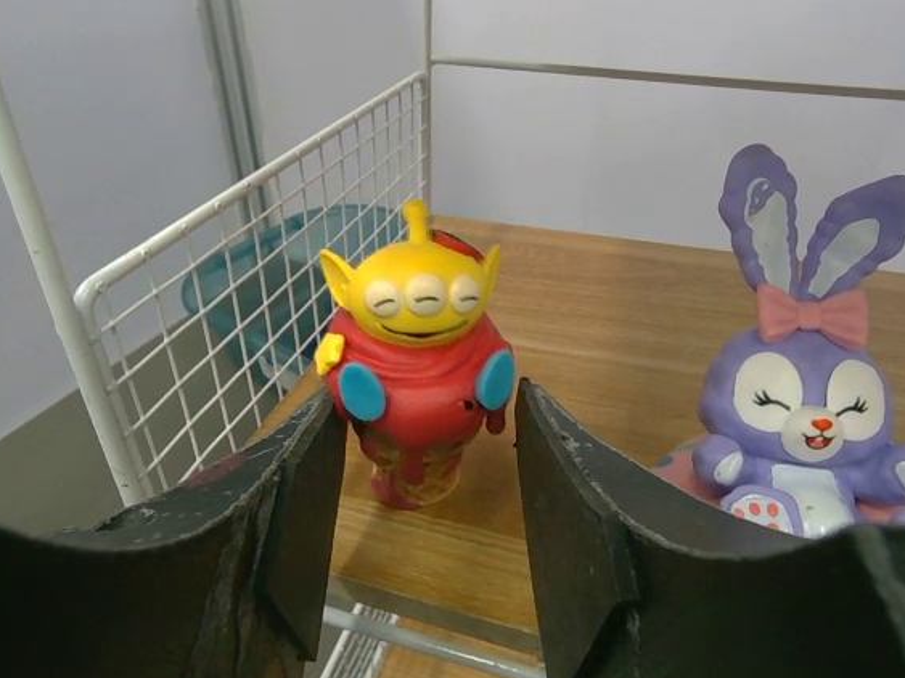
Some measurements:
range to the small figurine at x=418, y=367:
0.12 m.
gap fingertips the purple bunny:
0.08 m.
